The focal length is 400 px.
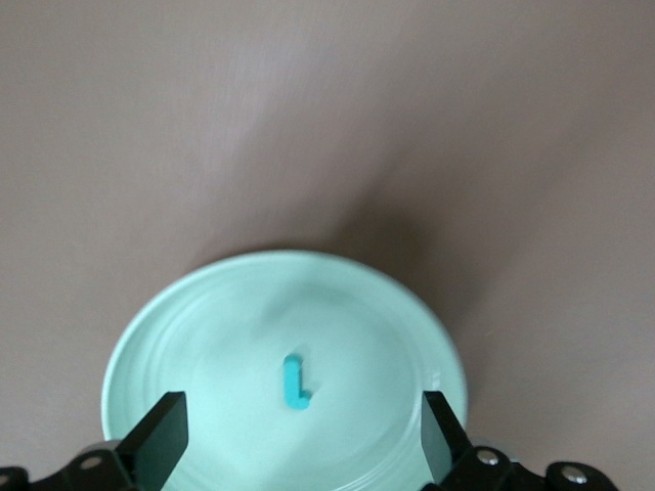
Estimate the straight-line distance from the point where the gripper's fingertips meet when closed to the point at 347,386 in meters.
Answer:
0.072

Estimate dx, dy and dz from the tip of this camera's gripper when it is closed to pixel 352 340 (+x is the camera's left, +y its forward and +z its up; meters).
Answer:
(-0.023, 0.059, 0.012)

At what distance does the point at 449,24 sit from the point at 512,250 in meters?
0.122

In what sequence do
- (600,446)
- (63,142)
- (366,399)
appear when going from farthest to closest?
1. (600,446)
2. (366,399)
3. (63,142)

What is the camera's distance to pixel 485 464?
0.101 m

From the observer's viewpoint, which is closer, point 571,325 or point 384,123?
point 384,123

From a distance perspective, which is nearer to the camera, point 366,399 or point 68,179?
point 68,179

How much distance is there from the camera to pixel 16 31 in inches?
7.03

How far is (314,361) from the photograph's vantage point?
226 millimetres

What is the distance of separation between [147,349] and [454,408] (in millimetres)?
170

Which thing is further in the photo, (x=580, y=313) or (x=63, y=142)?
(x=580, y=313)

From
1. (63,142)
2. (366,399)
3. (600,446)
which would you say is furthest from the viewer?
(600,446)

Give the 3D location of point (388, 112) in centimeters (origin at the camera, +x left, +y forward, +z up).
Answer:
(-2.9, 19.8, 6.9)

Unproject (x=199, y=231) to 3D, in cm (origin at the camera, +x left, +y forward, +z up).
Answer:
(6.9, 20.8, 1.0)

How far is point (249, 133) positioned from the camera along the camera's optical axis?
0.645 feet

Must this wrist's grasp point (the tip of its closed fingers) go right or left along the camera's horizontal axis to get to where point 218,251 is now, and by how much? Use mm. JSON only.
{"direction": "left", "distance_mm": 49}

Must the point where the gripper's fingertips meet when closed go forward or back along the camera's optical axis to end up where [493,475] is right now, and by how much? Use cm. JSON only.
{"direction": "back", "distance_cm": 6.7}

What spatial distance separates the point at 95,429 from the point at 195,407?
0.065m

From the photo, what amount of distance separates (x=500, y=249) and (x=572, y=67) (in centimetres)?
9.8

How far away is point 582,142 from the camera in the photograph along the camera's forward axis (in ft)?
0.683

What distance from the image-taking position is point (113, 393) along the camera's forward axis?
0.206 m

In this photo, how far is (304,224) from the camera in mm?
210

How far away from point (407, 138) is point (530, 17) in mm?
81

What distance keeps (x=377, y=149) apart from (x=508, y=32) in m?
0.084

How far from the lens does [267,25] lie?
0.185 meters

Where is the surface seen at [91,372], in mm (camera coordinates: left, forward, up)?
(137, 225, -70)

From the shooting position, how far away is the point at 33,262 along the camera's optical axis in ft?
0.677
